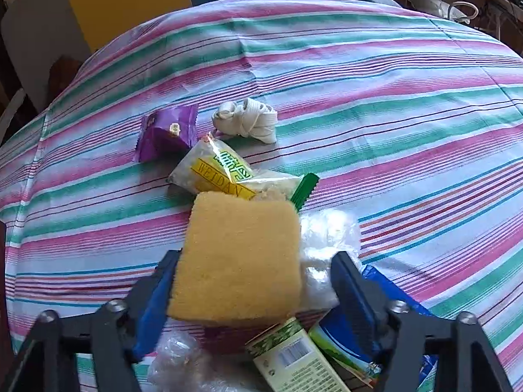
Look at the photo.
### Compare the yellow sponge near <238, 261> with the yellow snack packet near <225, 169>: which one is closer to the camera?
the yellow sponge

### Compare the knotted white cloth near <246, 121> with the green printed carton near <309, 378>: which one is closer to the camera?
the green printed carton

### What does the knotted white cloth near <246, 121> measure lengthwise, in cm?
5.1 cm

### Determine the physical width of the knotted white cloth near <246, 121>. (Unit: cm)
3.3 cm

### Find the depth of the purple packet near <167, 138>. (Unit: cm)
20.9 cm

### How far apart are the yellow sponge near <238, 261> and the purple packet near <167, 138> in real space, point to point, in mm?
145 mm

